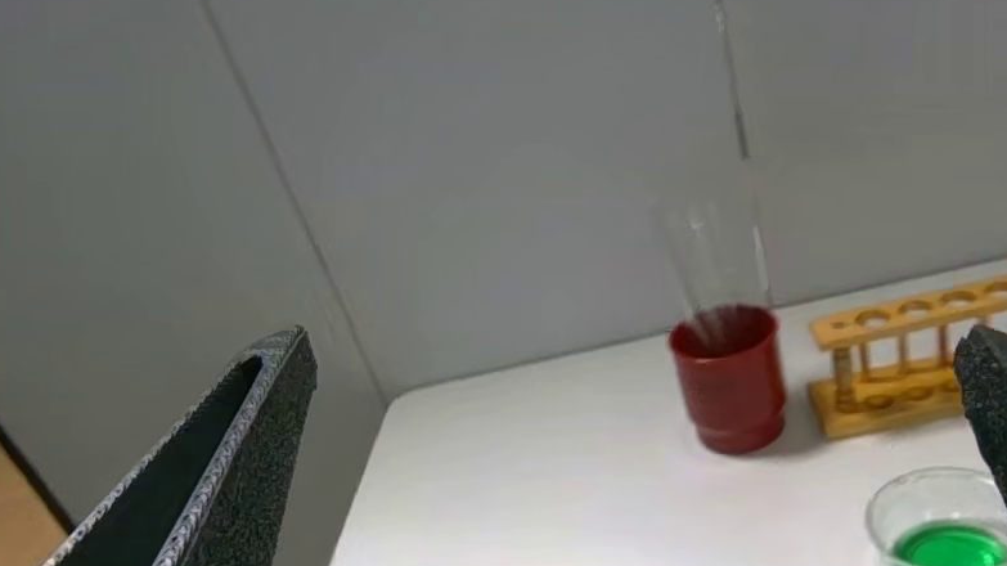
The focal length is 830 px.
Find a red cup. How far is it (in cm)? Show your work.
Location: (733, 371)
Edges: (719, 322), (754, 450)
Size in the image = √((754 − 719)² + (450 − 322)²) = 133 px
Actual size ≈ 10.0 cm
Distance from the camera = focal length × actual size ÷ size in the image = 830 × 10.0 ÷ 133 = 62.4 cm
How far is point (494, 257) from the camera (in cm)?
78.4
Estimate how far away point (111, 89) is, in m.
0.705
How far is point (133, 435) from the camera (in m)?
0.917
